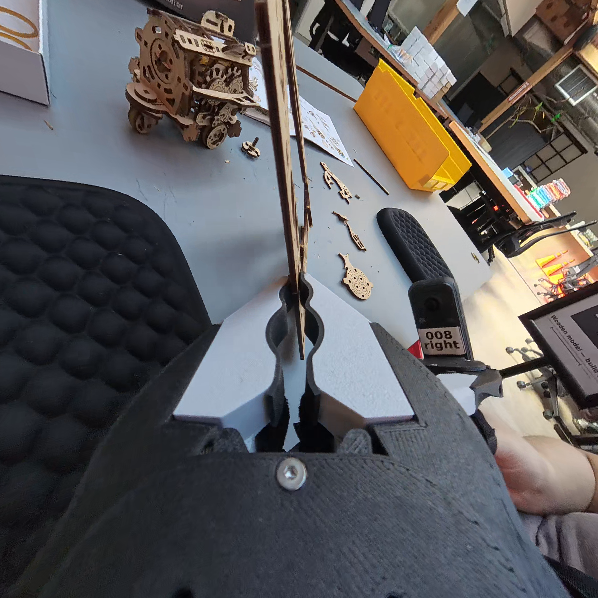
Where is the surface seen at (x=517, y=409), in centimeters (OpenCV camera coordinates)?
(183.3, 92.2, 210.1)

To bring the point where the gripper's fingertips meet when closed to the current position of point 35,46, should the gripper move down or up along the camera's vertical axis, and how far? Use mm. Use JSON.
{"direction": "up", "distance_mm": 177}

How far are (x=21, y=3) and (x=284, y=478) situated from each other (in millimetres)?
382

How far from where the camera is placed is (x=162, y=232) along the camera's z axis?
0.16m

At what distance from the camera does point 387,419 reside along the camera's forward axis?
0.06m

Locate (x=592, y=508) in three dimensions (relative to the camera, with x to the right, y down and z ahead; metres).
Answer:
(0.273, 0.195, 0.233)

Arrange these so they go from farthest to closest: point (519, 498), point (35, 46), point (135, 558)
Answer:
point (519, 498) → point (35, 46) → point (135, 558)

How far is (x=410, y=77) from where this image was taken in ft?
8.08

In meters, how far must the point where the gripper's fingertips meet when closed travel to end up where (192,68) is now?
0.19

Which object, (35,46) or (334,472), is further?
(35,46)

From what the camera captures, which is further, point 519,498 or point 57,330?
point 519,498

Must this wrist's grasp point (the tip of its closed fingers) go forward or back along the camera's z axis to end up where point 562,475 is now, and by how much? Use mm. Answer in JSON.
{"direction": "forward", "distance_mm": 95}

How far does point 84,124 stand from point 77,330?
17.2 centimetres

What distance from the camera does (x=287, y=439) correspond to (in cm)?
16.6

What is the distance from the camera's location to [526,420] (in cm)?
209.3

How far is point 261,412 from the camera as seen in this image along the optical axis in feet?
0.23

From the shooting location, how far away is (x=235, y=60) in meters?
0.21

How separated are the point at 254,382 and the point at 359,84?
1.06 metres

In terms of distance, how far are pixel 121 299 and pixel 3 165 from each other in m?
0.11

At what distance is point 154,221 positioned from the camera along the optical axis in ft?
0.54

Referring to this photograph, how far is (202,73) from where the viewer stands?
0.19m

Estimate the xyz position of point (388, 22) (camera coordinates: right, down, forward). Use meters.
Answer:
(1.634, -5.045, 4.579)

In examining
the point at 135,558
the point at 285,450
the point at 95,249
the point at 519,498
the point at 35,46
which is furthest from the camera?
the point at 519,498

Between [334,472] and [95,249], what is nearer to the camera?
[334,472]

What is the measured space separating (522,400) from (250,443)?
10.142 ft

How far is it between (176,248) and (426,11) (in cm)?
718.1

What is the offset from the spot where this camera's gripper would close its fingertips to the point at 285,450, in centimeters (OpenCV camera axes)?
(-0.8, 11.2, 0.9)
